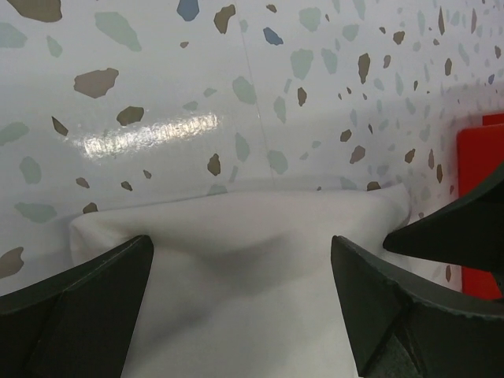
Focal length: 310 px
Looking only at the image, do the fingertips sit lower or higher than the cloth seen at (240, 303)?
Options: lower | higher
higher
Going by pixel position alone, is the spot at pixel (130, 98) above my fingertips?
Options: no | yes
yes
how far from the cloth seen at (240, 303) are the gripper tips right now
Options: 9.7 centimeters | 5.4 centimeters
5.4 centimeters
